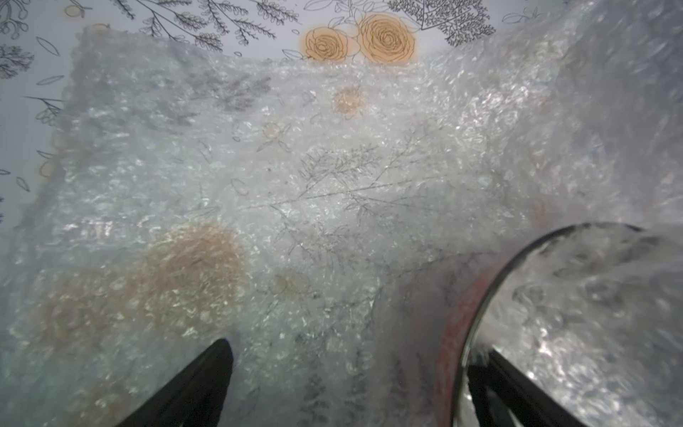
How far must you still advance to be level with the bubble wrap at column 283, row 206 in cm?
~4.8 centimetres

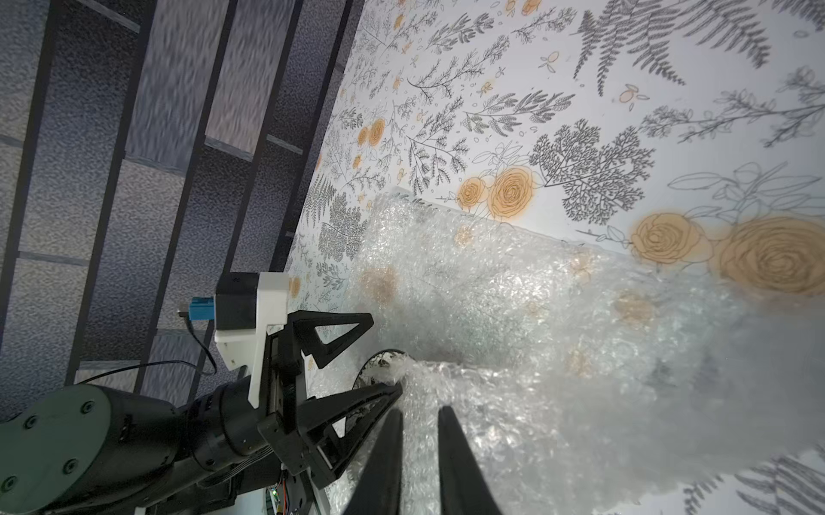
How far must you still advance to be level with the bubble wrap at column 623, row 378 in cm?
~5.3 centimetres

